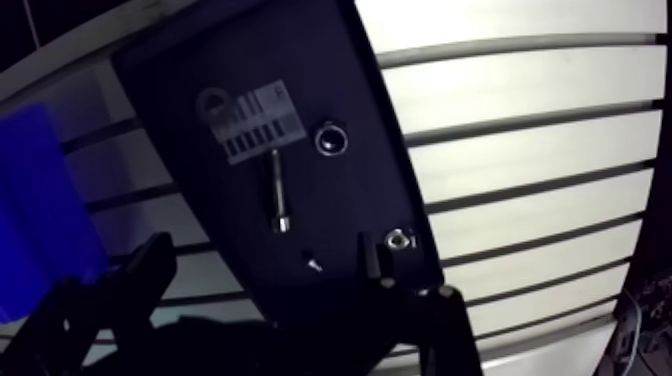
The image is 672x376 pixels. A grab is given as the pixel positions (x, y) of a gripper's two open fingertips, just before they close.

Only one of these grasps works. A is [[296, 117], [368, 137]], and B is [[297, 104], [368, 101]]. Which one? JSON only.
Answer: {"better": "A", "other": "misses"}

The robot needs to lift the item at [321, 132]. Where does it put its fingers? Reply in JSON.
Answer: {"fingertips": [[297, 135], [366, 133]]}

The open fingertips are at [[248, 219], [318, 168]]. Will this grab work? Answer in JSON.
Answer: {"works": false, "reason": "slips"}

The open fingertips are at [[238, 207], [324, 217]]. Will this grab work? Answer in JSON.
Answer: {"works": true}

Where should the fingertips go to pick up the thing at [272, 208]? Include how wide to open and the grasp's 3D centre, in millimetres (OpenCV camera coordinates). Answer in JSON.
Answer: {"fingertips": [[235, 192], [329, 198]], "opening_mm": 57, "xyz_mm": [-30, -2, 230]}

